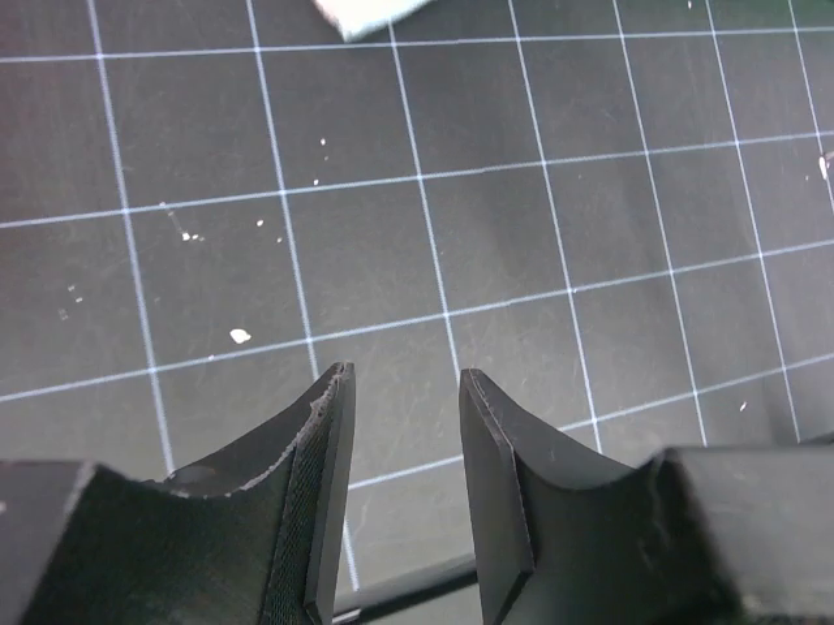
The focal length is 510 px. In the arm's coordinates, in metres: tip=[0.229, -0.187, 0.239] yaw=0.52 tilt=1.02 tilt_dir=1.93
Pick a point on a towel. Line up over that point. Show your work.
Towel: at (355, 18)
Where the gripper would land: (330, 379)
Error right in the picture ≈ 0.011 m
Error up in the picture ≈ 0.275 m
Picture right, in the arm's axes = (cos(yaw), sin(yaw)) = (cos(0.52), sin(0.52)) = (0.868, 0.497)
Picture up, in the arm's axes = (-sin(yaw), cos(yaw)) = (-0.497, 0.868)
Move = error right × picture right + error up × picture up = 0.011 × (0.868, 0.497) + 0.275 × (-0.497, 0.868) = (-0.127, 0.244) m
New position = tip + move = (0.229, -0.187) + (-0.127, 0.244) = (0.102, 0.057) m
Distance to move = √((-0.127)² + 0.244²) = 0.275 m
Already lined up (within 0.02 m)? 0.275 ≥ 0.02, so no
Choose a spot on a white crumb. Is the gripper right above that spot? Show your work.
White crumb: at (239, 335)
Where the gripper would land: (330, 379)
Error right in the picture ≈ -0.063 m
Error up in the picture ≈ 0.030 m
Picture right, in the arm's axes = (cos(yaw), sin(yaw)) = (cos(0.52), sin(0.52)) = (0.868, 0.497)
Picture up, in the arm's axes = (-sin(yaw), cos(yaw)) = (-0.497, 0.868)
Move = error right × picture right + error up × picture up = -0.063 × (0.868, 0.497) + 0.030 × (-0.497, 0.868) = (-0.070, -0.005) m
New position = tip + move = (0.229, -0.187) + (-0.070, -0.005) = (0.159, -0.192) m
Distance to move = √((-0.070)² + (-0.005)²) = 0.070 m
Lined up (within 0.02 m)? 0.070 ≥ 0.02, so no
